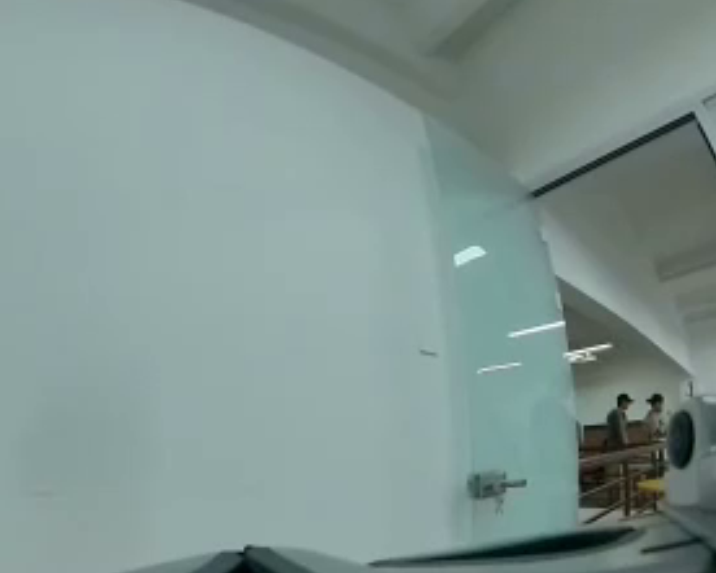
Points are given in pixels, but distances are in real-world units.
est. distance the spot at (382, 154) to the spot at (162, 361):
1.094m.
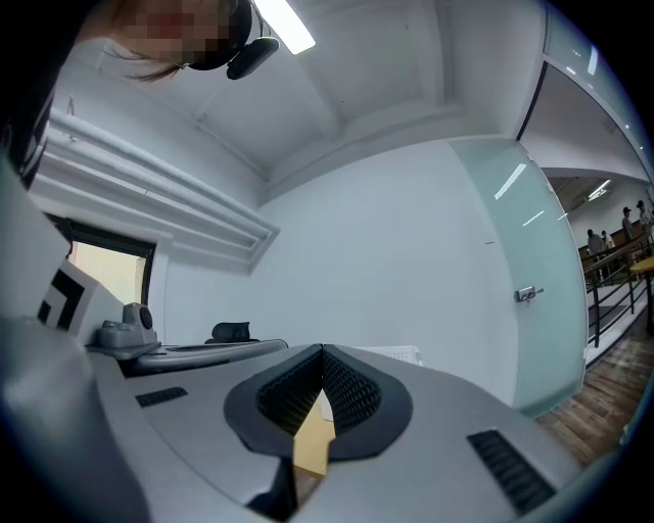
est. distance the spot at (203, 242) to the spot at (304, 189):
1.161m.
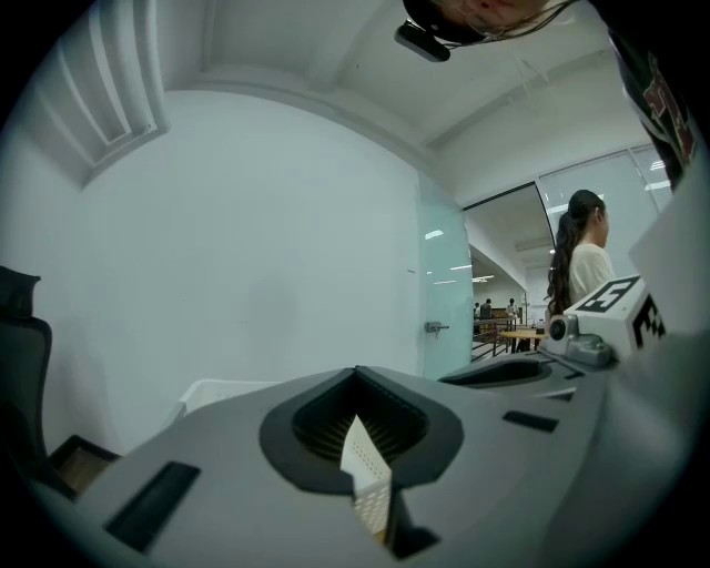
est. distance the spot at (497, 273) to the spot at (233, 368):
4.766m.
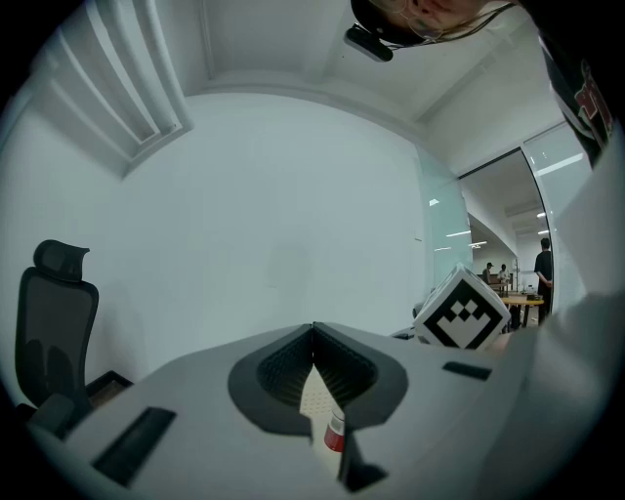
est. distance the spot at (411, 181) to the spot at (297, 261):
1.214m.
